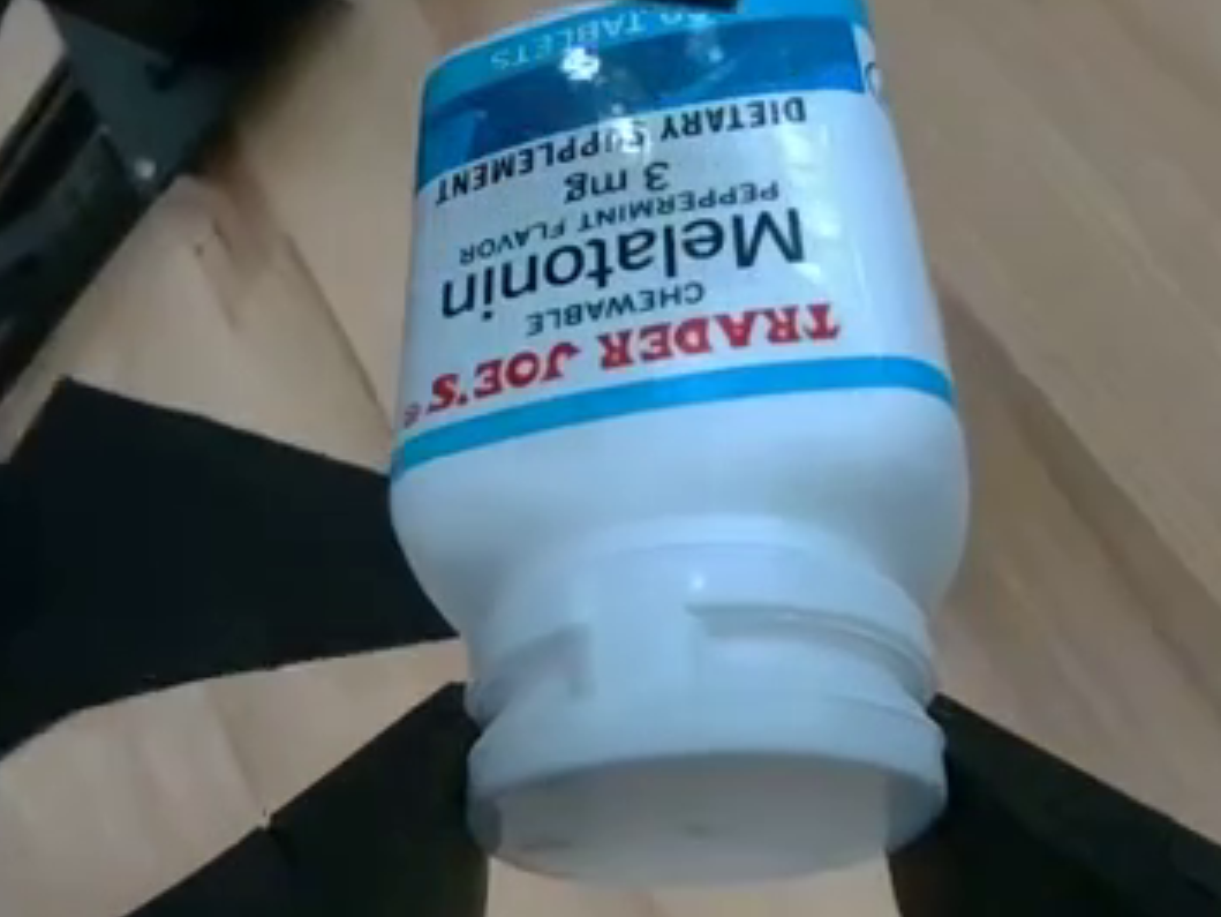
Operator: To pick up the blue-labelled bottle near (669,316), how wide is it across?
Robot: 4.8 cm
Operator: How much length does the blue-labelled bottle near (669,316) have?
Robot: 8.4 cm
Operator: Estimate depth: the blue-labelled bottle near (669,316).
Robot: 9.1 cm
